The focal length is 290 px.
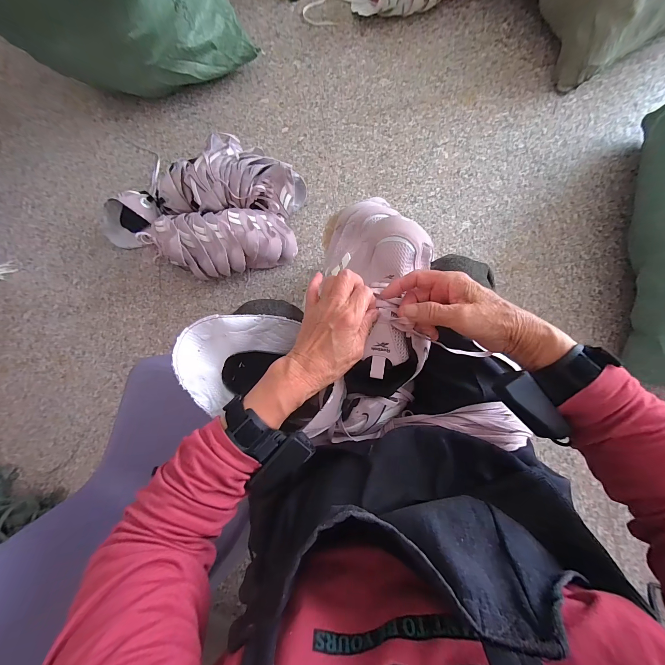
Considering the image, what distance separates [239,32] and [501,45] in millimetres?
841

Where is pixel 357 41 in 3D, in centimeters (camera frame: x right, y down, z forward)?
(8.6, -99.2, 98.7)

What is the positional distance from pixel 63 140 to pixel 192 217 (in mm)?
706

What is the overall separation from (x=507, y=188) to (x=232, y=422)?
1015mm

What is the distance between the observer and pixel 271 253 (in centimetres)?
83.6

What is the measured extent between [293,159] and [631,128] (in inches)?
40.02

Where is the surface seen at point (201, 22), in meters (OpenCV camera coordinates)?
(-0.390, -0.925, 0.864)

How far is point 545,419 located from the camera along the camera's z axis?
0.269 m

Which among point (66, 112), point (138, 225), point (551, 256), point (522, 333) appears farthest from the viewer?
point (66, 112)

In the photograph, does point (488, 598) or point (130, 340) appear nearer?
point (488, 598)

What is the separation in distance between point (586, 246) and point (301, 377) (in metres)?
0.972

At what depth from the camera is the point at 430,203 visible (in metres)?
0.898

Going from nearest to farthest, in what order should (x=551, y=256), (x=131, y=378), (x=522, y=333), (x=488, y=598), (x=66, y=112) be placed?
(x=488, y=598)
(x=522, y=333)
(x=131, y=378)
(x=551, y=256)
(x=66, y=112)

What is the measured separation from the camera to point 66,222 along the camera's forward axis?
1011 millimetres

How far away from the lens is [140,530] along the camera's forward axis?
0.249m

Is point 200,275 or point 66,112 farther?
point 66,112

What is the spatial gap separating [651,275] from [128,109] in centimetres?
165.1

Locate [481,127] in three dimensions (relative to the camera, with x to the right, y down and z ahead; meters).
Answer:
(0.467, -0.642, 0.907)

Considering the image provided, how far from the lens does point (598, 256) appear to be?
0.825m

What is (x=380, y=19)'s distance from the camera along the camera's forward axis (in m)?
0.992

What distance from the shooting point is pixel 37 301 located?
0.991 metres

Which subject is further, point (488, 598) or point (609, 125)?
point (609, 125)

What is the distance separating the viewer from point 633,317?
0.739m
